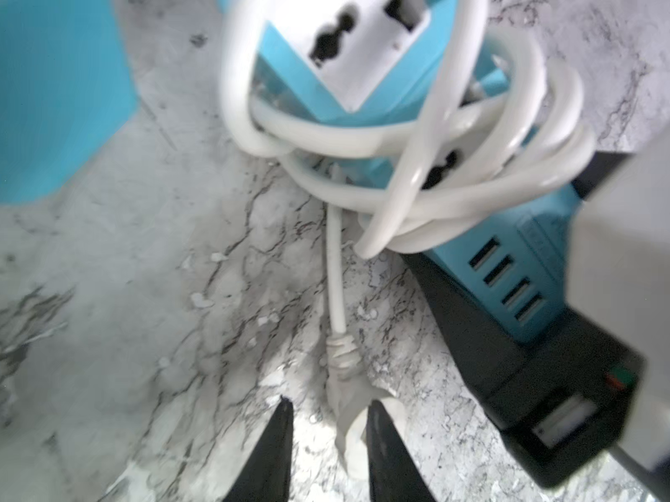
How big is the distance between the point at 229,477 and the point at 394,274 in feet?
0.375

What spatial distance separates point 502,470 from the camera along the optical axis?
0.174 m

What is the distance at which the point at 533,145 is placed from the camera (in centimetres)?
7.7

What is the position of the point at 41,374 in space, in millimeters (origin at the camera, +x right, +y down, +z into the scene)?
(-103, 40, 94)

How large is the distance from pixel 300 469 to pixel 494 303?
4.27 inches

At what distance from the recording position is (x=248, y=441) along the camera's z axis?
0.119 m

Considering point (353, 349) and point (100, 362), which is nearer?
point (100, 362)

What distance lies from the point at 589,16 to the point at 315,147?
283 mm

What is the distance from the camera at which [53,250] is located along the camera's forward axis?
97 mm

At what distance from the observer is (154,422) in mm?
106

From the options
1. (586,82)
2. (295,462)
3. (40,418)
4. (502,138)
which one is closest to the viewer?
(502,138)

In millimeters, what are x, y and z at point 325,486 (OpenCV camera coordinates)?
(-5, 104, 131)

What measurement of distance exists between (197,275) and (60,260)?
0.149ft

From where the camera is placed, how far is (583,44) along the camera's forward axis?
0.715 ft

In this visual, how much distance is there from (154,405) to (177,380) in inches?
0.45

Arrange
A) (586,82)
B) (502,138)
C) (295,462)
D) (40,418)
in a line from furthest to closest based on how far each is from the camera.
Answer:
(586,82)
(295,462)
(40,418)
(502,138)

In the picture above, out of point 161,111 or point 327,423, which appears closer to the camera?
point 161,111

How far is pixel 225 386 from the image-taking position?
11.7cm

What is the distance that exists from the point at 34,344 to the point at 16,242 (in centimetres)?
3.3

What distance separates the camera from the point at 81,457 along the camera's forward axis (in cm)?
9.7

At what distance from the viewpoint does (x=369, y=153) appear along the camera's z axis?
75mm

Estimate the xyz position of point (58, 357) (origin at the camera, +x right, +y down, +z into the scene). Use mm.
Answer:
(-99, 36, 96)

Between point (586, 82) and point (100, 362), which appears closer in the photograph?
point (100, 362)
